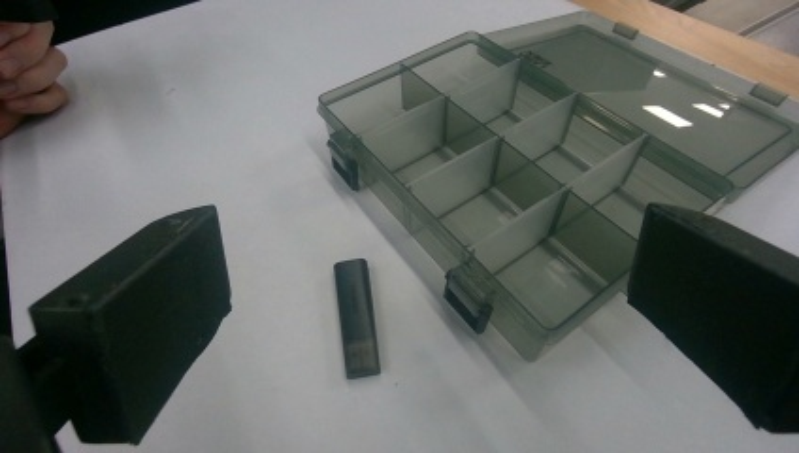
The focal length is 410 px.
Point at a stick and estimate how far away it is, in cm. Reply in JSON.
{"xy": [358, 318], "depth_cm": 20.1}
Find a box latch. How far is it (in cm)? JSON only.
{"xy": [468, 299], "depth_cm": 18.6}
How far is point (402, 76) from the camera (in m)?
0.279
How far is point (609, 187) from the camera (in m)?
0.238
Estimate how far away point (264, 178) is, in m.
0.276
